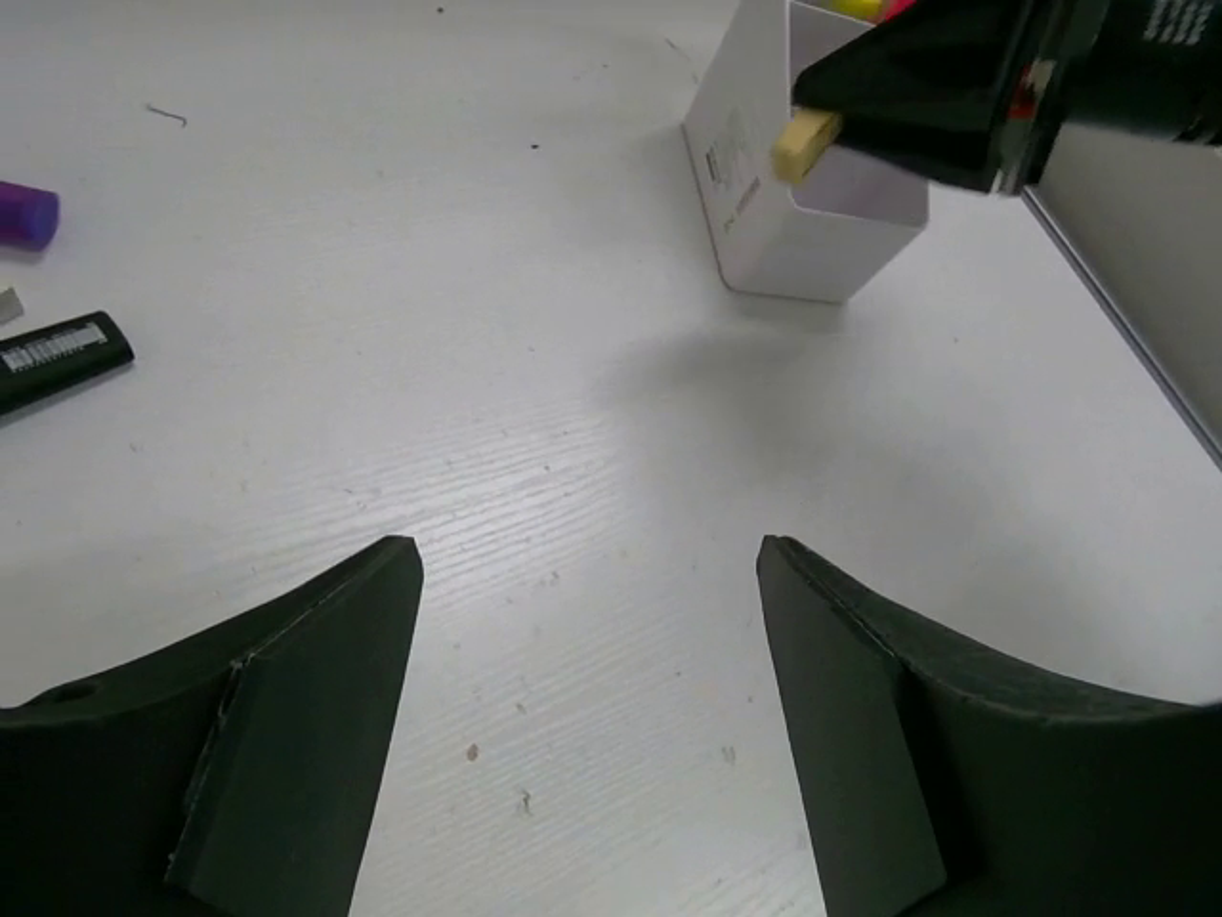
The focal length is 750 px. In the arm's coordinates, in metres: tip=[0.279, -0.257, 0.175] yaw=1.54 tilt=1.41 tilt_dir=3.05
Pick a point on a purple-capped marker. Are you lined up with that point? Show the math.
Purple-capped marker: at (20, 224)
Where the gripper would land if lowered straight down: (453, 711)
Gap right in the picture ≈ -0.191 m
Gap up in the picture ≈ 0.168 m
Picture right, in the arm's axes = (cos(yaw), sin(yaw)) = (cos(1.54), sin(1.54)) = (0.031, 1.000)
Picture up, in the arm's axes = (-sin(yaw), cos(yaw)) = (-1.000, 0.031)
Move = gap right × picture right + gap up × picture up = -0.191 × (0.031, 1.000) + 0.168 × (-1.000, 0.031) = (-0.174, -0.186) m
New position = tip + move = (0.279, -0.257) + (-0.174, -0.186) = (0.105, -0.443) m
Length of the move = √((-0.174)² + (-0.186)²) = 0.255 m
Lined up (within 0.02 m)? 0.255 ≥ 0.02, so no
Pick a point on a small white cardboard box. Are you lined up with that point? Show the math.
Small white cardboard box: at (812, 239)
Where the gripper would land if lowered straight down: (453, 711)
Gap right in the picture ≈ 0.157 m
Gap up in the picture ≈ 0.245 m
Picture right, in the arm's axes = (cos(yaw), sin(yaw)) = (cos(1.54), sin(1.54)) = (0.031, 1.000)
Picture up, in the arm's axes = (-sin(yaw), cos(yaw)) = (-1.000, 0.031)
Move = gap right × picture right + gap up × picture up = 0.157 × (0.031, 1.000) + 0.245 × (-1.000, 0.031) = (-0.240, 0.165) m
New position = tip + move = (0.279, -0.257) + (-0.240, 0.165) = (0.039, -0.092) m
Length of the move = √((-0.240)² + 0.165²) = 0.291 m
Lined up (within 0.02 m)? 0.291 ≥ 0.02, so no
